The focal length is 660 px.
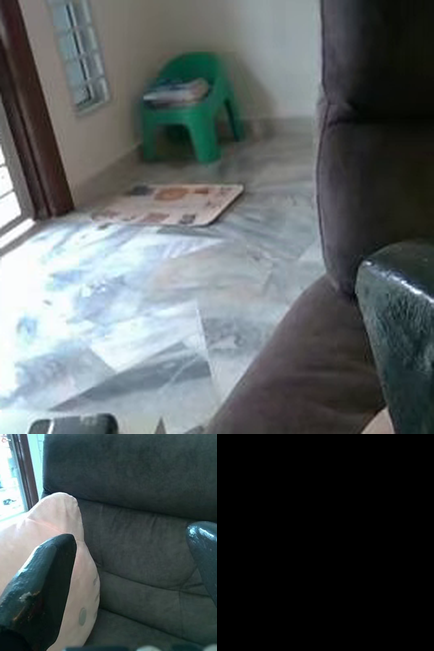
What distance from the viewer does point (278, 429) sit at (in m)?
0.529

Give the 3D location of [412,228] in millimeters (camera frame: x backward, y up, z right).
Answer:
(-634, -11, 179)

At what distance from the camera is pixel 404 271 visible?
0.304 feet

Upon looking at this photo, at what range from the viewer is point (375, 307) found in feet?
0.331

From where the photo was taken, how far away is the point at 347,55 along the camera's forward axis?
0.683m

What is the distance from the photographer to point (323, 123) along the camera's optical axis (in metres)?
0.737

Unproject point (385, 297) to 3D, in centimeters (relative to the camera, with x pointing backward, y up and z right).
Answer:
(-9.6, -1.2, 2.4)

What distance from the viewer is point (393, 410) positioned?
97 mm

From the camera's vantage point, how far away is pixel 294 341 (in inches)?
25.68

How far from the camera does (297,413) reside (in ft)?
1.783

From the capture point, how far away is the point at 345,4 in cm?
67.5

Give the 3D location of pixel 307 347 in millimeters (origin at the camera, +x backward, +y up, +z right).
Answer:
(-636, -125, 85)
